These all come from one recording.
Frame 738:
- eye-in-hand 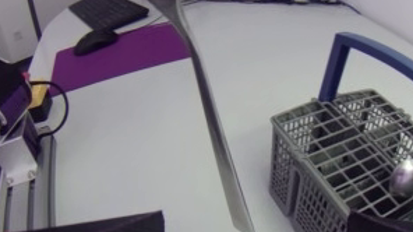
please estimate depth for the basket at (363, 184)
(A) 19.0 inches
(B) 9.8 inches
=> (B)
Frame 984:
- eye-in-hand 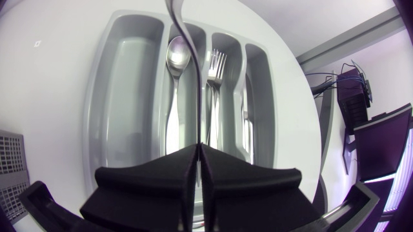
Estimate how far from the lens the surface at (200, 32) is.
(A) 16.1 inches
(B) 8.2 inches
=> (B)
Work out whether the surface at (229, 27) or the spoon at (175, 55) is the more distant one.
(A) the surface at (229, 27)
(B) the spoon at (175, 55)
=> (A)
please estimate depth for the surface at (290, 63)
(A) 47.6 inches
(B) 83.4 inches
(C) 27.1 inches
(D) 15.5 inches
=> (D)
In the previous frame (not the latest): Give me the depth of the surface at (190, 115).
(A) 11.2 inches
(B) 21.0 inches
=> (B)
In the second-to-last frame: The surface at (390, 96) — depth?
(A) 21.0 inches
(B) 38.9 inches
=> (A)
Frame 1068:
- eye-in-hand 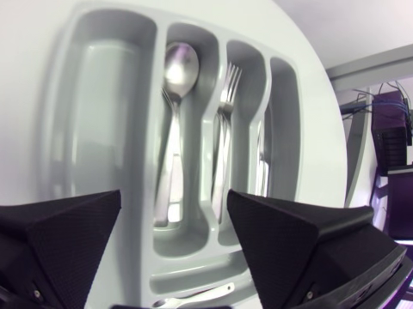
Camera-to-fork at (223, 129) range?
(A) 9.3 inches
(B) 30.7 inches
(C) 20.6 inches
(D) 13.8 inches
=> (A)
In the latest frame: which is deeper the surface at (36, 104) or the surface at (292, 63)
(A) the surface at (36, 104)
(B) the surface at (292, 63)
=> (B)
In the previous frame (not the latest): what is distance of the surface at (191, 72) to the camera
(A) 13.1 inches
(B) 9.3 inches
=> (B)
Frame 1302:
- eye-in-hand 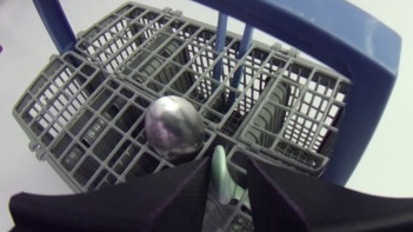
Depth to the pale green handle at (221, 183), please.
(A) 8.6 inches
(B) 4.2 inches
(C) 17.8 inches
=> (B)
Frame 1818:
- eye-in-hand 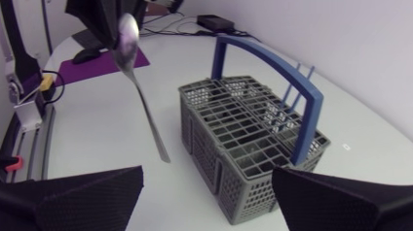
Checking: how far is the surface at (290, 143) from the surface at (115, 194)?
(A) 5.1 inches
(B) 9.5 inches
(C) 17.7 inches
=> (B)
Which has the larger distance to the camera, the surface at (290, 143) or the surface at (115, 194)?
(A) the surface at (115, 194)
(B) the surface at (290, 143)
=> (B)
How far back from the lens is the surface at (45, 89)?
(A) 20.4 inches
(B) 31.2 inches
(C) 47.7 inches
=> (A)
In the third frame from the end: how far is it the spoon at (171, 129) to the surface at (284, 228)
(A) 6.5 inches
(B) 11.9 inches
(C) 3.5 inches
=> (A)
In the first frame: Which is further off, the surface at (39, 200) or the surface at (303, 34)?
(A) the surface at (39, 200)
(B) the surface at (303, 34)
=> (B)
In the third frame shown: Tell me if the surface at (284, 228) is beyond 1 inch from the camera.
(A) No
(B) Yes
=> (B)
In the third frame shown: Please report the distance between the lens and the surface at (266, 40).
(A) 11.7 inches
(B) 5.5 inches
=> (A)
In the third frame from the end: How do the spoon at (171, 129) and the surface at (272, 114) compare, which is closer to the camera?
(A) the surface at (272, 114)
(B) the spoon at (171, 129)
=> (B)
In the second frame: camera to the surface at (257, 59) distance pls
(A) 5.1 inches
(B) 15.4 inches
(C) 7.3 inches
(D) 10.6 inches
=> (D)
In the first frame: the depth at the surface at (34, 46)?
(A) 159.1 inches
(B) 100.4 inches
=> (B)
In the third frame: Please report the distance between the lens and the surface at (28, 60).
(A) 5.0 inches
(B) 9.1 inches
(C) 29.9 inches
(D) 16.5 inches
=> (A)
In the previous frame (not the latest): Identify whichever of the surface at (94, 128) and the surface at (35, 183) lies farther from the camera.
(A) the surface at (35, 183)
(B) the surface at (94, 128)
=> (A)
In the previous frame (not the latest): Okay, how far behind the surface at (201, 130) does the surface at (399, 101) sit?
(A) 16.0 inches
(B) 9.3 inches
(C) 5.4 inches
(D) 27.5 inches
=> (C)
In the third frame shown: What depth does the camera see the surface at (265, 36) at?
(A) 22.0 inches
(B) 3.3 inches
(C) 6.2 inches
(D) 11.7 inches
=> (D)
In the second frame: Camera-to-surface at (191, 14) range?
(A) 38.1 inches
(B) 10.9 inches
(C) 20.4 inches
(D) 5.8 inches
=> (B)
